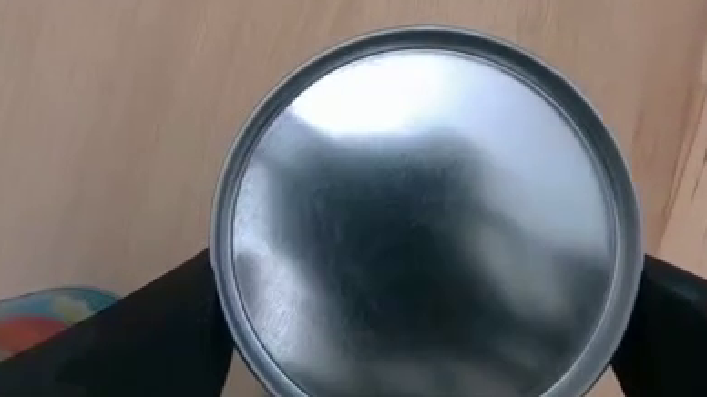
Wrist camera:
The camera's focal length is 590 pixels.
Question: How much distance separates the camera from the surface at (518, 232)?
Answer: 9.3cm

Question: Check whether the distance from the camera to the surface at (119, 97) is below 50cm. (yes/no)
Answer: Yes

Question: Determine whether the surface at (481, 261) is located at a distance greater than 4.5cm from the camera. (yes/no)
Answer: Yes

Question: Let me know the depth of the surface at (454, 328).
Answer: 9.2cm

